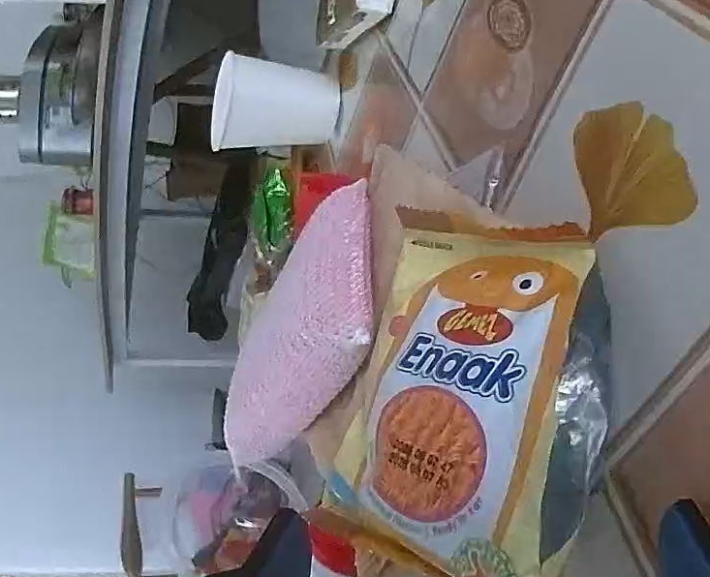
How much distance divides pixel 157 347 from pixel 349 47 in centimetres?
133.0

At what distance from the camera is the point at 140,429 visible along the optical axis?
77.66 inches

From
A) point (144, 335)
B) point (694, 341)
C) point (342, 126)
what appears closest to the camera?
point (694, 341)

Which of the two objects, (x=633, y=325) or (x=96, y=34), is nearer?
(x=633, y=325)

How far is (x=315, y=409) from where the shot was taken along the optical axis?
0.699ft

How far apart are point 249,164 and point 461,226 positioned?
1413 mm

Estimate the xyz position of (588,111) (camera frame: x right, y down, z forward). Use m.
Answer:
(0.063, -0.052, 0.154)

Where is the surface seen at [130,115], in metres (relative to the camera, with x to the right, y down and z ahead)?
(-0.383, -0.292, 0.922)

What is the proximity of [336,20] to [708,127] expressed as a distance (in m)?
0.294

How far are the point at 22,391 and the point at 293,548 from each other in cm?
221.0

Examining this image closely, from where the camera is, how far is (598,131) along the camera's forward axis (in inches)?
5.86

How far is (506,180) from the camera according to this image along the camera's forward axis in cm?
19.3

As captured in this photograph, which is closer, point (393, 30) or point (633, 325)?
point (633, 325)

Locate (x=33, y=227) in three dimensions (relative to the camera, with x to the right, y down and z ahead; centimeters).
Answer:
(-140.5, -29.7, 231.1)

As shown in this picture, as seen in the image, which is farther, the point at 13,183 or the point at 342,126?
the point at 13,183

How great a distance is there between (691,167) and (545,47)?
8.1cm

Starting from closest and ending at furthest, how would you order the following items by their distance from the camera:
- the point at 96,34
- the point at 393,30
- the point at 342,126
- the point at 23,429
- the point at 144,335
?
the point at 393,30 → the point at 342,126 → the point at 96,34 → the point at 144,335 → the point at 23,429

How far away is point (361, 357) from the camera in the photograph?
19.5 cm

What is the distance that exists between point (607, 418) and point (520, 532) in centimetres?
3.5

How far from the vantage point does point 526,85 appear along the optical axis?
0.186 m

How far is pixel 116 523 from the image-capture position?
1.802m

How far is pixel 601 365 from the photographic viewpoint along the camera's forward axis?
0.432 feet

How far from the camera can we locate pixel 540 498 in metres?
0.123
